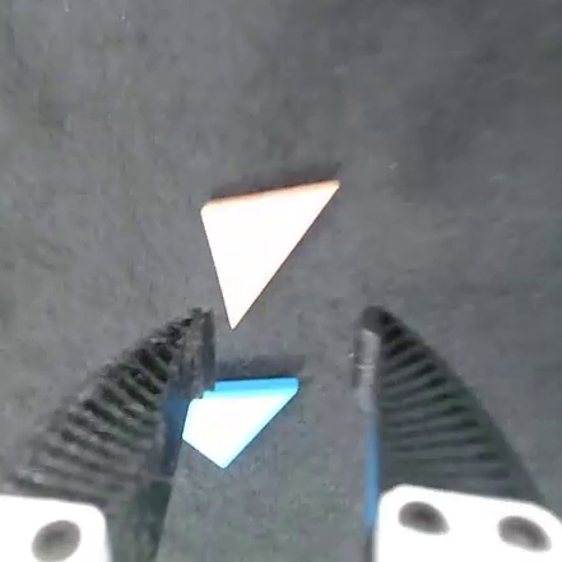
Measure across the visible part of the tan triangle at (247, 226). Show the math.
Physical size ≈ 2.4 cm
Edges: (212, 200), (287, 255)
Size in the image = √((287 - 212)² + (255 - 200)²) = 93 px
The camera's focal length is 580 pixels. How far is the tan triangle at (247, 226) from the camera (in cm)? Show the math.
Distance = focal length · physical size / size in the image = 580 · 2.4 / 93 = 15.0 cm
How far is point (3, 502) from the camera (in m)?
0.076
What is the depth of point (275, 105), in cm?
14.3
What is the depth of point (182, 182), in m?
0.152
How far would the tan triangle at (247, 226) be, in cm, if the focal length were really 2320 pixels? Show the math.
Distance = focal length · physical size / size in the image = 2320 · 2.4 / 93 = 59.9 cm
